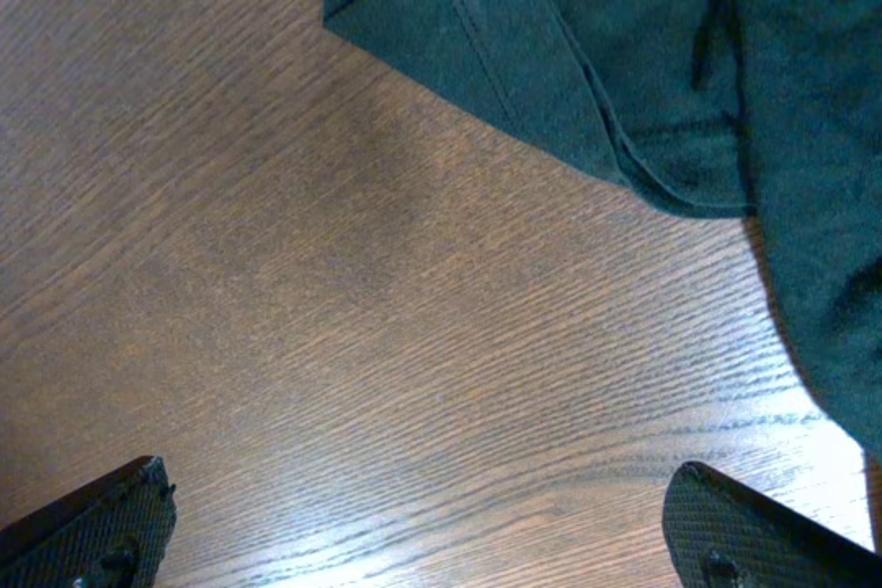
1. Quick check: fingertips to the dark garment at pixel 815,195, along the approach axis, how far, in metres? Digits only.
0.078
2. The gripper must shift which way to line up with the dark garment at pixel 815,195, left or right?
right
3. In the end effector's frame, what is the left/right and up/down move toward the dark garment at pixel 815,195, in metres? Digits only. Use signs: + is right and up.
0.114, 0.034
